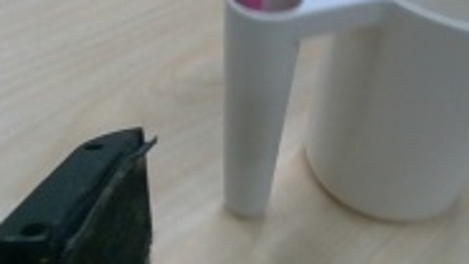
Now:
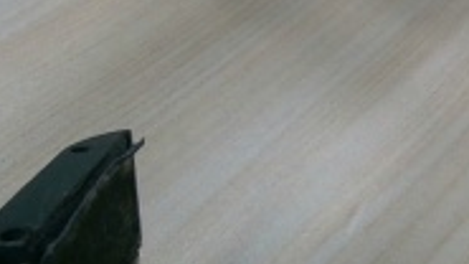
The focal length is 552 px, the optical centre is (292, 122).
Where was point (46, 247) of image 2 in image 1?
on the gripper
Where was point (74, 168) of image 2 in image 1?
on the gripper
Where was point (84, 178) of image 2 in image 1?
on the gripper
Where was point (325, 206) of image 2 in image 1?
out of view
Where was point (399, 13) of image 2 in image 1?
out of view
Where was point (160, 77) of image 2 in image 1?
out of view
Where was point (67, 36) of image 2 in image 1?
out of view
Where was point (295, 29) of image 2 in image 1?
out of view
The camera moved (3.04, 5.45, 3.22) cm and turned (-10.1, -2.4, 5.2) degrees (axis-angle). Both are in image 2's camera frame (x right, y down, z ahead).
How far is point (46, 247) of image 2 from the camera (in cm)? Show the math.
Match in image 1: it moves with the camera, so can't triangulate
Depth: about 6.6 cm
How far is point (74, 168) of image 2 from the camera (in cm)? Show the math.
Match in image 1: it moves with the camera, so can't triangulate
Depth: about 8.2 cm
